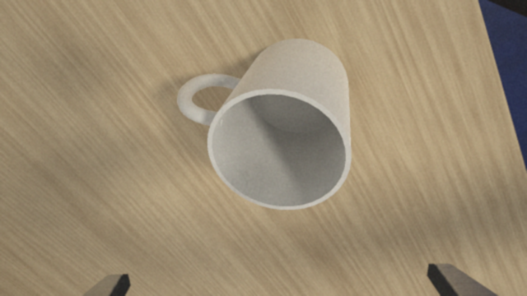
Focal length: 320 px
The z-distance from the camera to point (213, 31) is 26.2 cm.
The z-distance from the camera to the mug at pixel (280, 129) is 29.5 cm.
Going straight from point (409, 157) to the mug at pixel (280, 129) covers 12.1 cm.
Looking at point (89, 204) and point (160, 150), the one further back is point (89, 204).
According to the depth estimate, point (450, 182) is 29.4 cm from the camera.
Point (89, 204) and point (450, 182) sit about 43.2 cm from each other.
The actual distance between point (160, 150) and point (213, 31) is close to 14.9 cm.
